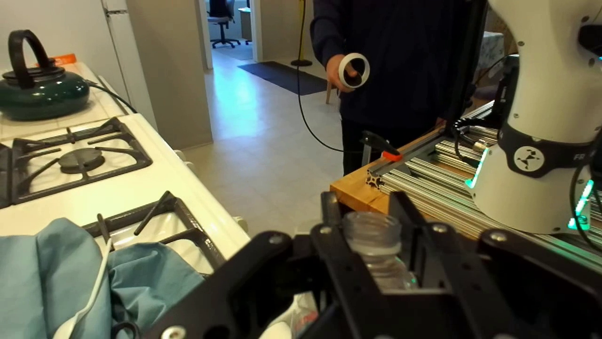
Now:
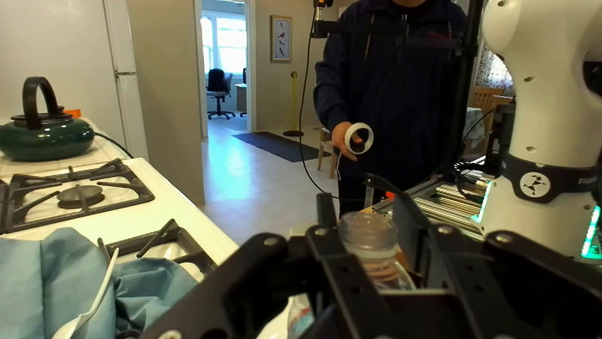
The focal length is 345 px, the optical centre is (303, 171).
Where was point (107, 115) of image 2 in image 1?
[102, 55]
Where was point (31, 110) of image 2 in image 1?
[20, 68]
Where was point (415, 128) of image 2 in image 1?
[422, 72]
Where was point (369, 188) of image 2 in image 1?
[366, 146]
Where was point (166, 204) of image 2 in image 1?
[163, 169]
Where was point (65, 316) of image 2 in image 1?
[65, 311]
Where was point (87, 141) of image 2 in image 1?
[83, 97]
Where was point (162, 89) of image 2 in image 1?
[159, 23]
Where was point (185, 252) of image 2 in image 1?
[182, 224]
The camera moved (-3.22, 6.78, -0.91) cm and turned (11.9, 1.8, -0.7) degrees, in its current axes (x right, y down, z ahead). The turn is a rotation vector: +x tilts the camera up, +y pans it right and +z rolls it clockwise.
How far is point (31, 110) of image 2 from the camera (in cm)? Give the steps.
Match in image 1: (20, 68)
Lens distortion: small
Without the rotation = (20, 68) rotated by (-11.9, -1.8, 0.7) degrees = (14, 137)
Parallax in y = 137 - 110 = 27 px
Pixels from centre = 137 - 171 = -34 px
Depth = (focal length * move down - pixels from centre * move ahead) / parallax = (345 * 6.78 - (-34) * (-0.91)) / 27 = (2339.1 - 30.94) / 27 = 2308.16 / 27 = 85.5 cm
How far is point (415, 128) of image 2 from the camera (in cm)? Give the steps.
Match in image 1: (422, 72)
Lens distortion: small
Without the rotation = (422, 72) rotated by (-11.9, -1.8, 0.7) degrees = (407, 148)
Parallax in y = 148 - 128 = 20 px
Pixels from centre = 148 - 171 = -23 px
Depth = (focal length * move down - pixels from centre * move ahead) / parallax = (345 * 6.78 - (-23) * (-0.91)) / 20 = (2339.1 - 20.93) / 20 = 2318.17 / 20 = 115.9 cm
